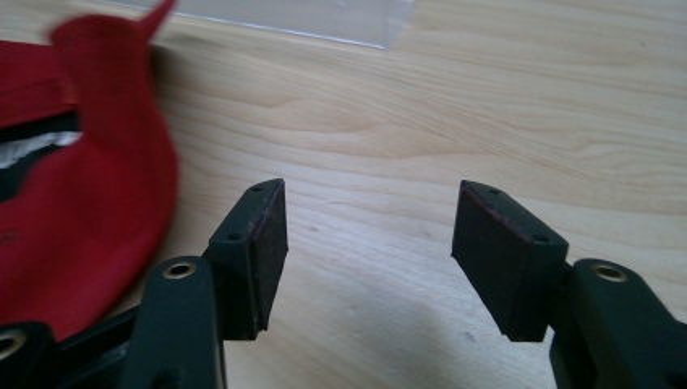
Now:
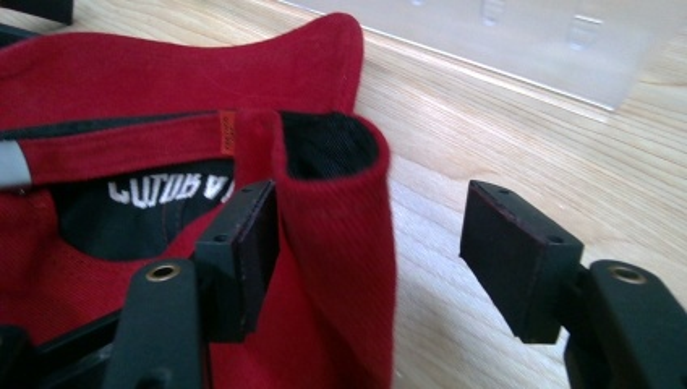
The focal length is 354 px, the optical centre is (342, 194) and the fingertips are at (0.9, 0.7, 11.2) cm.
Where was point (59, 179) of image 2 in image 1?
out of view
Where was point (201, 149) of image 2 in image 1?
[48, 108]
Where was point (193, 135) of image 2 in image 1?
[40, 95]
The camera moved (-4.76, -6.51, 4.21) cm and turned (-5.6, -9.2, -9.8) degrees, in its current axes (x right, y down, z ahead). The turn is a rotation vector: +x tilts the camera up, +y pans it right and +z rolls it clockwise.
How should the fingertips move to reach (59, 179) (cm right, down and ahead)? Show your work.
In image 1: out of view, so can't triangulate
Depth ≈ 14.5 cm
Right of the camera ≈ -11.8 cm
Down from the camera ≈ -0.6 cm
From the fingertips = (right, down, depth) − fingertips = (-11.8, -0.6, 14.5) − (0.9, 0.7, 11.2) = (-12.7, -1.3, 3.3) cm
If I closed now, would that point be between the fingertips? no
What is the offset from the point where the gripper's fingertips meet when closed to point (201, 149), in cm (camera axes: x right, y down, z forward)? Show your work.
In image 1: (48, 108)
Lens distortion: small
With the camera's turn undone = (48, 108) rotated by (5.6, 9.2, 9.8) degrees = (145, 41)
Disparity in y = 41 − 149 = -108 px
Pixels from centre = 41 − 194 = -153 px
Depth = (focal length × move down − pixels from centre × move ahead) / disparity = (354 × (-6.51) − (-153) × 4.21) / (-108) = (-2304.54 − (-644.13)) / (-108) = -1660.41 / (-108) = 15.4 cm
Right of the camera = (x − centre x) × depth / focal length = (201 − 342) × 15.4 / 354 = -6.1 cm
Down from the camera = (y − centre y) × depth / focal length = (149 − 194) × 15.4 / 354 = -2.0 cm
From the fingertips = (right, down, depth) − fingertips = (-6.1, -2.0, 15.4) − (0.9, 0.7, 11.2) = (-7.0, -2.7, 4.2) cm
If I closed now, would that point be between the fingertips? no
